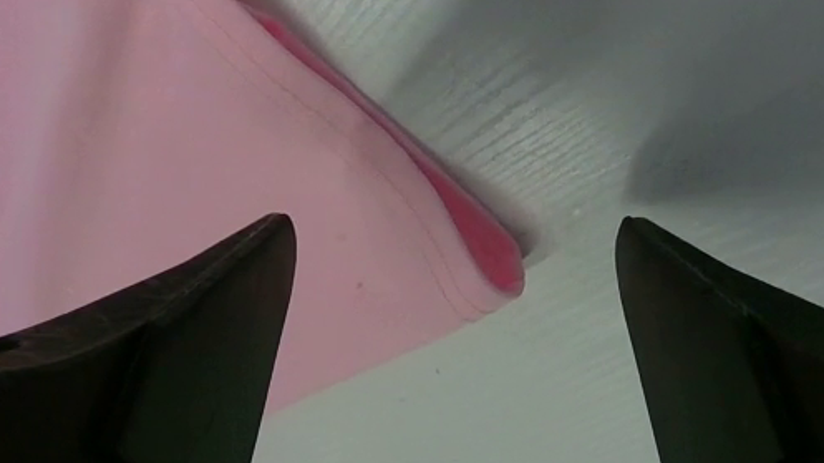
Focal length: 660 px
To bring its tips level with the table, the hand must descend 2cm.
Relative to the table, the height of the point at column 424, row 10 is 0cm.
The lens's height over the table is 13cm.
